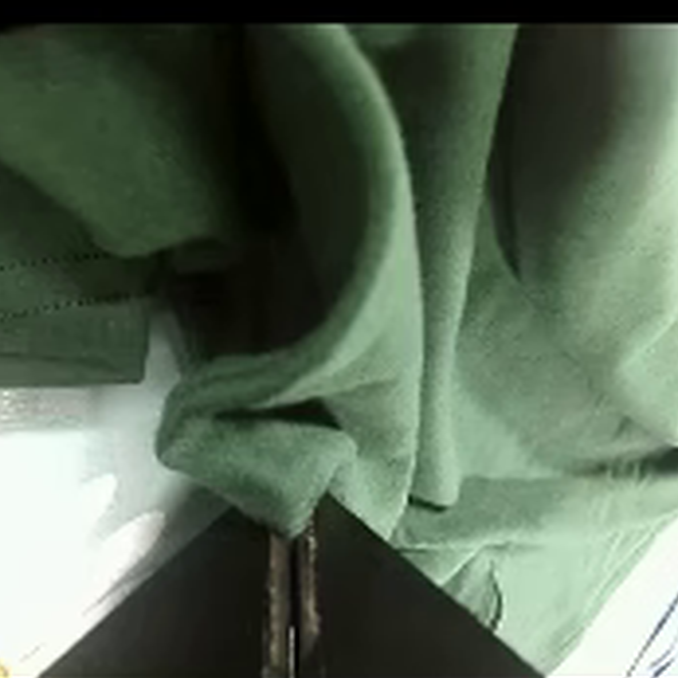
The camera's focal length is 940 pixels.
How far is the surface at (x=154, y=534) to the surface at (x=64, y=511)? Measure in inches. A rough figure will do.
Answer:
1 in
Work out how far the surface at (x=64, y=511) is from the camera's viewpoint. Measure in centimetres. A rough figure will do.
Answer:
18 cm
